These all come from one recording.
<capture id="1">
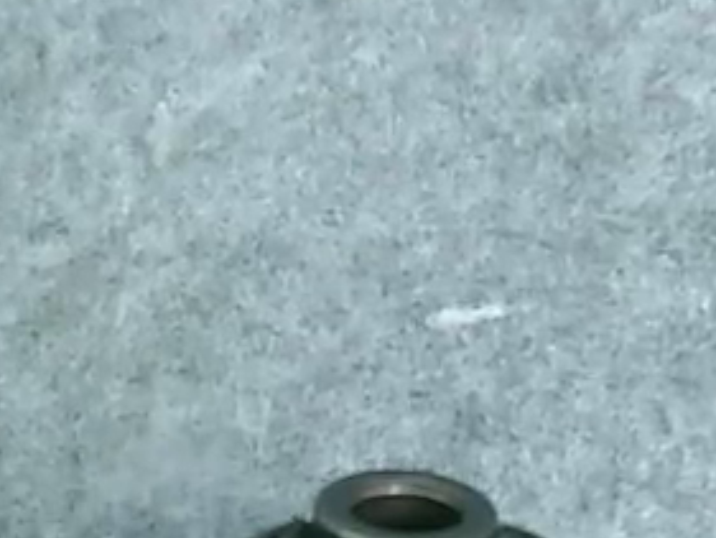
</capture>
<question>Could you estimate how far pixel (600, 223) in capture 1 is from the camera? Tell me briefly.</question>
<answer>Maybe 7.5 inches.</answer>
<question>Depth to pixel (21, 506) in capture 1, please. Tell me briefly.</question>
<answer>It's 7.8 inches away.</answer>
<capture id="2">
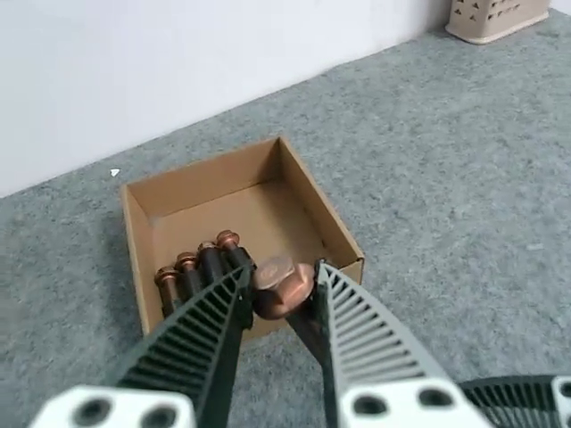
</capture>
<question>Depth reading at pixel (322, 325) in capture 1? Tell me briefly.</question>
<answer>Approximately 7.7 inches.</answer>
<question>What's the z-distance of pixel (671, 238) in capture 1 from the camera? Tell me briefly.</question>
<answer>Close to 7.4 inches.</answer>
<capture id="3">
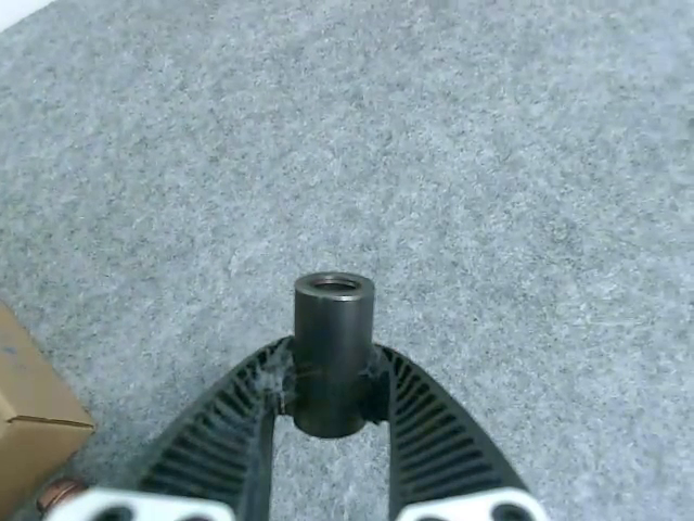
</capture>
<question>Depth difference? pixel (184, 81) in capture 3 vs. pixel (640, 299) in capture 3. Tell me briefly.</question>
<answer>The gap is 3.5 inches.</answer>
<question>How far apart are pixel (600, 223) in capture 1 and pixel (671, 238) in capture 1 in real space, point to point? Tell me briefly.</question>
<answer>Just about 0.5 inches.</answer>
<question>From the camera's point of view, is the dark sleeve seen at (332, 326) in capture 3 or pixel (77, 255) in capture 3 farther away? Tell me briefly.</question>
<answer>The farther one is pixel (77, 255) in capture 3.</answer>
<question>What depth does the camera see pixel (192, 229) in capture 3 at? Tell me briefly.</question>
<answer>The depth is 10.5 inches.</answer>
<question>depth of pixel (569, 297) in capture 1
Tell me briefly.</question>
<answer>The camera is 7.4 inches from pixel (569, 297) in capture 1.</answer>
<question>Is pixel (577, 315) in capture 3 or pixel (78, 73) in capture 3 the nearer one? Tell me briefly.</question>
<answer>The closer one is pixel (577, 315) in capture 3.</answer>
